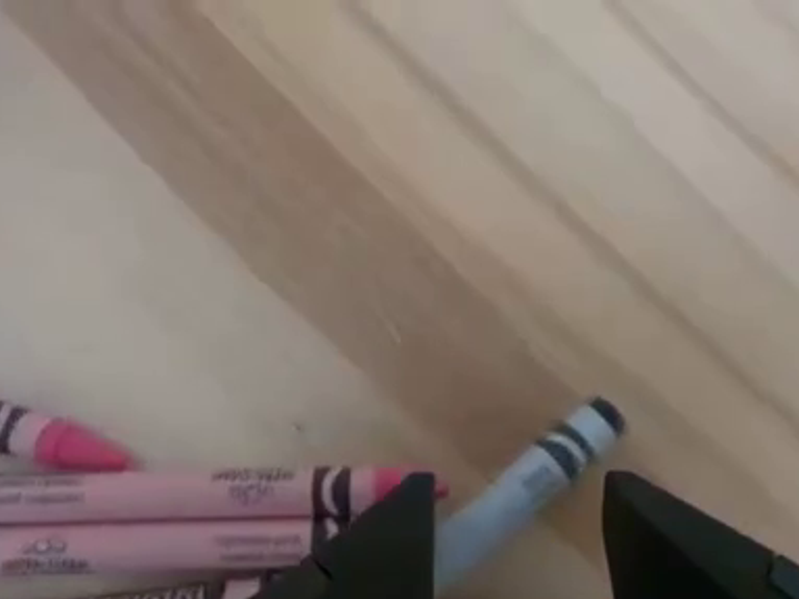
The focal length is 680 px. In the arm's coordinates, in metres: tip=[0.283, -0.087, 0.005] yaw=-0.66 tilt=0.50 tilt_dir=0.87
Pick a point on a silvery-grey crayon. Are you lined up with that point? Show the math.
Silvery-grey crayon: pixel (530, 476)
Where the gripper would land: (520, 493)
Error right in the picture ≈ 0.002 m
Error up in the picture ≈ 0.003 m
Picture right, in the arm's axes = (cos(yaw), sin(yaw)) = (cos(-0.66), sin(-0.66)) = (0.790, -0.613)
Picture up, in the arm's axes = (-sin(yaw), cos(yaw)) = (0.613, 0.790)
Move = error right × picture right + error up × picture up = 0.002 × (0.790, -0.613) + 0.003 × (0.613, 0.790) = (0.003, 0.001) m
Goal = tip + move = (0.283, -0.087) + (0.003, 0.001) = (0.286, -0.086) m
Distance to move = √(0.003² + 0.001²) = 0.003 m
Lined up (within 0.02 m)? 0.003 < 0.02, so yes
